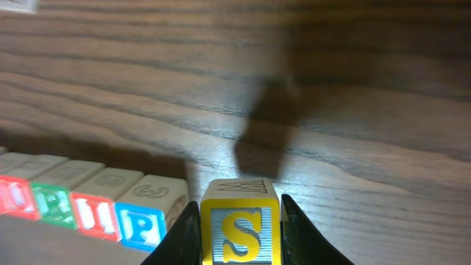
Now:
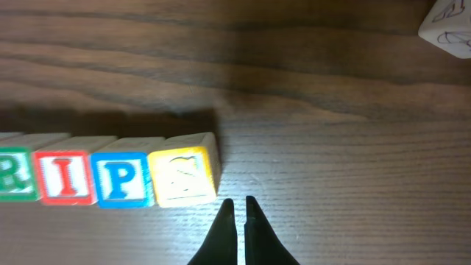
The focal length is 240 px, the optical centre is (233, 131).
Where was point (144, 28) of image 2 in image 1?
[166, 75]
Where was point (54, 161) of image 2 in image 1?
[87, 202]
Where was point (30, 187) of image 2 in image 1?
[69, 218]
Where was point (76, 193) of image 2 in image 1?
[105, 230]
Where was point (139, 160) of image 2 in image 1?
[155, 216]
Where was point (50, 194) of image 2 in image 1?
[84, 227]
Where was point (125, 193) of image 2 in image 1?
[144, 239]
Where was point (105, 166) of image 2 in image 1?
[127, 214]
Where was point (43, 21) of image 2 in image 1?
[78, 64]
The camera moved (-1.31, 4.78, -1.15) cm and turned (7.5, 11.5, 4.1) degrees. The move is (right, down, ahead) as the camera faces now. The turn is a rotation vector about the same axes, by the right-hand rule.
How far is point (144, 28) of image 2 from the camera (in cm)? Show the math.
In image 1: (166, 75)
Lens distortion: small
With the camera's turn undone = (166, 75) rotated by (-7.5, -11.5, -4.1) degrees = (109, 111)
Parallax in y = 111 - 28 = 83 px
Pixels from centre = 111 - 131 = -20 px
Depth = (focal length * move down - pixels from centre * move ahead) / parallax = (240 * 4.78 - (-20) * (-1.15)) / 83 = (1147.2 - 23) / 83 = 1124.2 / 83 = 13.5 cm
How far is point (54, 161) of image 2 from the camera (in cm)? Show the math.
In image 1: (87, 202)
Lens distortion: small
With the camera's turn undone = (87, 202) rotated by (-7.5, -11.5, -4.1) degrees = (7, 268)
Parallax in y = 268 - 161 = 107 px
Pixels from centre = 268 - 131 = 137 px
Depth = (focal length * move down - pixels from centre * move ahead) / parallax = (240 * 4.78 - 137 * (-1.15)) / 107 = (1147.2 - (-157.55)) / 107 = 1304.75 / 107 = 12.2 cm
